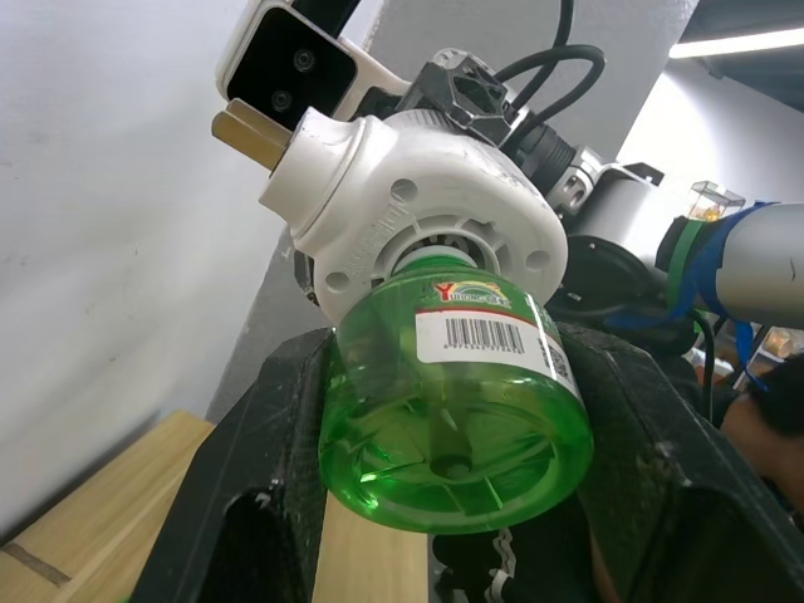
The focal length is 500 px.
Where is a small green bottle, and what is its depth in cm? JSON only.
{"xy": [456, 432], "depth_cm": 7.2}
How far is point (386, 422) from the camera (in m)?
0.071
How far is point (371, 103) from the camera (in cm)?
18.2
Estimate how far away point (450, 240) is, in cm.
11.4
